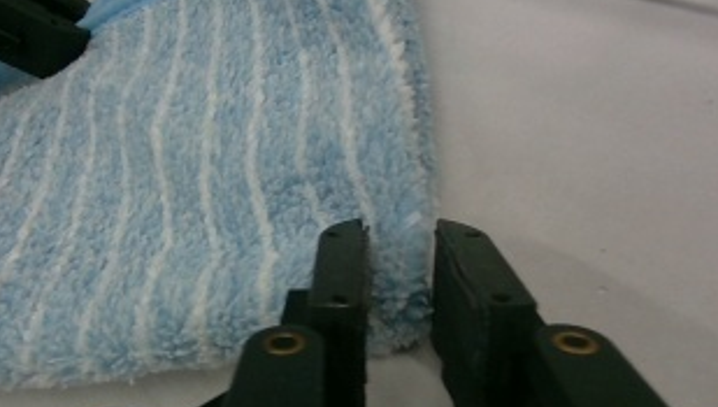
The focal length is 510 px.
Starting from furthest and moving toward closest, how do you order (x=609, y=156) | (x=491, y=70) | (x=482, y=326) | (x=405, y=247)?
(x=491, y=70) > (x=609, y=156) > (x=405, y=247) > (x=482, y=326)

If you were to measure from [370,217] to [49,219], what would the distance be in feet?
0.308

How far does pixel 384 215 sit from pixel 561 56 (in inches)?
3.35

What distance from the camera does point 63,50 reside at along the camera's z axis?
0.186 metres

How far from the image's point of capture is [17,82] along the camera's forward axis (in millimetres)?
200

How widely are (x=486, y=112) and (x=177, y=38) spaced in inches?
4.36

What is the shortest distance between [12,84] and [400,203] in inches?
7.23

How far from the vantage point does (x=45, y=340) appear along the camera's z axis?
0.348 ft

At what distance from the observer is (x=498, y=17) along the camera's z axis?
16.7 centimetres

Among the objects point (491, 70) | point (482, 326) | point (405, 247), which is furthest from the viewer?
point (491, 70)

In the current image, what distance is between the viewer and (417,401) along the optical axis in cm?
10.7

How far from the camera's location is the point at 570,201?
12.4cm

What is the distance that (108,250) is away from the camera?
0.125m

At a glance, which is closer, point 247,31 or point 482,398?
point 482,398

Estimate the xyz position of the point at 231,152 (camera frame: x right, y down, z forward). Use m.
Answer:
(-0.035, -0.014, 0.139)

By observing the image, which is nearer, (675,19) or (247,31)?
(675,19)

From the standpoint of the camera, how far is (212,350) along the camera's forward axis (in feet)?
0.322

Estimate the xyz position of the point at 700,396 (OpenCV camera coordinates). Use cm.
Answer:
(6.6, 3.7, 9.4)

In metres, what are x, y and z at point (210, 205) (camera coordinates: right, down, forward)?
(-0.037, 0.001, 0.127)

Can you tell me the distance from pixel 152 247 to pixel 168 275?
0.043 feet

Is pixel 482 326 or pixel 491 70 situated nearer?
pixel 482 326

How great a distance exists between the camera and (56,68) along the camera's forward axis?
189 millimetres

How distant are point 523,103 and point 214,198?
0.292 ft
